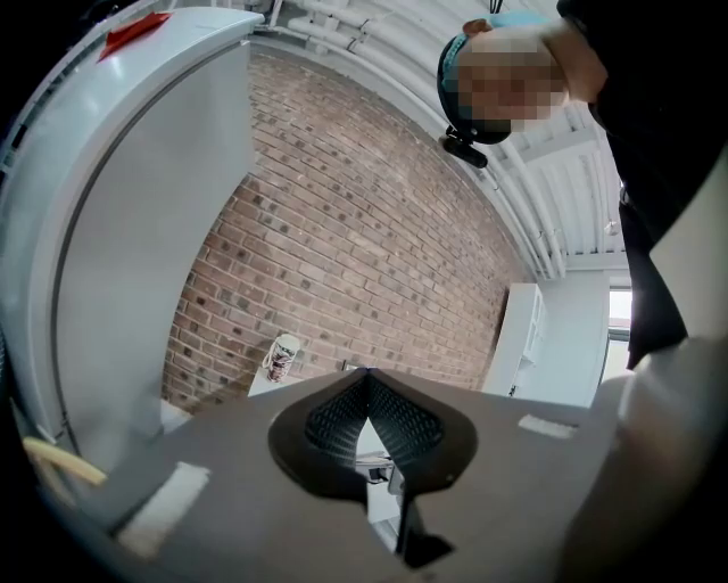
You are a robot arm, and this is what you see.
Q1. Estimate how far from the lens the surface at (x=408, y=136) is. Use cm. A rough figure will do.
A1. 90

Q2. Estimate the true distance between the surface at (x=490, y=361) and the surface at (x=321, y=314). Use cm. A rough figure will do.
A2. 163

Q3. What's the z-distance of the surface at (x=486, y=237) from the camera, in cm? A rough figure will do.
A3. 124

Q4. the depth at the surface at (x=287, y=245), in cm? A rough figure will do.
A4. 65

